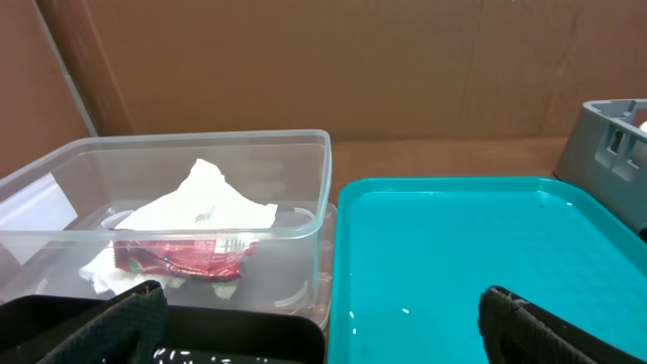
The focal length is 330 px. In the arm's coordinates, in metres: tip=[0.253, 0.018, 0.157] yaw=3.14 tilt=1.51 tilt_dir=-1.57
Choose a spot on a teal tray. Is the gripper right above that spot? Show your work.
Teal tray: pixel (443, 237)
Spot straight below the gripper: below the picture
Offset right in the picture ≈ 0.125 m
Offset up in the picture ≈ 0.219 m
Picture right, in the arm's axes = (cos(yaw), sin(yaw)) = (cos(3.14), sin(3.14)) = (-1.000, 0.002)
Picture up, in the arm's axes = (-sin(yaw), cos(yaw)) = (-0.002, -1.000)
Move = offset right * picture right + offset up * picture up = 0.125 * (-1.000, 0.002) + 0.219 * (-0.002, -1.000) = (-0.125, -0.219) m
Goal = tip + move = (0.253, 0.018) + (-0.125, -0.219) = (0.128, -0.201) m
Length of the move = sqrt((-0.125)^2 + (-0.219)^2) = 0.252 m
Lined up (within 0.02 m)? 0.252 >= 0.02, so no
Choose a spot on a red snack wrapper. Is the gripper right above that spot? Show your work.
Red snack wrapper: pixel (203, 259)
Spot straight below the gripper: below the picture
Offset right in the picture ≈ -0.100 m
Offset up in the picture ≈ 0.131 m
Picture right, in the arm's axes = (cos(yaw), sin(yaw)) = (cos(3.14), sin(3.14)) = (-1.000, 0.002)
Picture up, in the arm's axes = (-sin(yaw), cos(yaw)) = (-0.002, -1.000)
Move = offset right * picture right + offset up * picture up = -0.100 * (-1.000, 0.002) + 0.131 * (-0.002, -1.000) = (0.100, -0.131) m
Goal = tip + move = (0.253, 0.018) + (0.100, -0.131) = (0.353, -0.113) m
Length of the move = sqrt(0.100^2 + (-0.131)^2) = 0.165 m
Lined up (within 0.02 m)? 0.165 >= 0.02, so no
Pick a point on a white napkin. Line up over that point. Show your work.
White napkin: pixel (205, 205)
Spot straight below the gripper: below the picture
Offset right in the picture ≈ -0.133 m
Offset up in the picture ≈ 0.230 m
Picture right, in the arm's axes = (cos(yaw), sin(yaw)) = (cos(3.14), sin(3.14)) = (-1.000, 0.002)
Picture up, in the arm's axes = (-sin(yaw), cos(yaw)) = (-0.002, -1.000)
Move = offset right * picture right + offset up * picture up = -0.133 * (-1.000, 0.002) + 0.230 * (-0.002, -1.000) = (0.133, -0.230) m
Goal = tip + move = (0.253, 0.018) + (0.133, -0.230) = (0.386, -0.212) m
Length of the move = sqrt(0.133^2 + (-0.230)^2) = 0.266 m
Lined up to begin with (within 0.02 m)? 0.266 >= 0.02, so no
